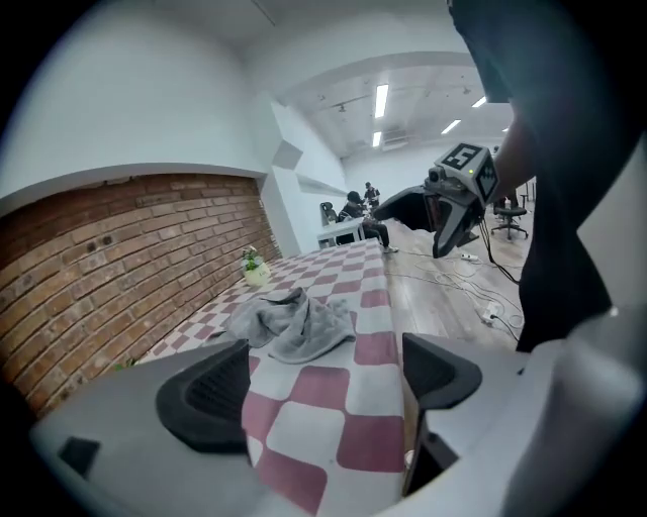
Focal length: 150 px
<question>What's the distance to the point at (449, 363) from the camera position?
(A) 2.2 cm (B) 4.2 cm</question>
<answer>B</answer>
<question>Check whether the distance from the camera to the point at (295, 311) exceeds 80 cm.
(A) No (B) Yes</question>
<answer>A</answer>
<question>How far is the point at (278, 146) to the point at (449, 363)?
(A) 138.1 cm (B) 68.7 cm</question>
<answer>A</answer>
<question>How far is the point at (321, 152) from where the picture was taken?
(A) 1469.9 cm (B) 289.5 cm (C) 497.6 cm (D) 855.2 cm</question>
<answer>B</answer>
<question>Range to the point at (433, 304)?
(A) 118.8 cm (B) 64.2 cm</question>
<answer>A</answer>
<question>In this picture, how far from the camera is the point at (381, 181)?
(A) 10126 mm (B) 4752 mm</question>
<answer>B</answer>
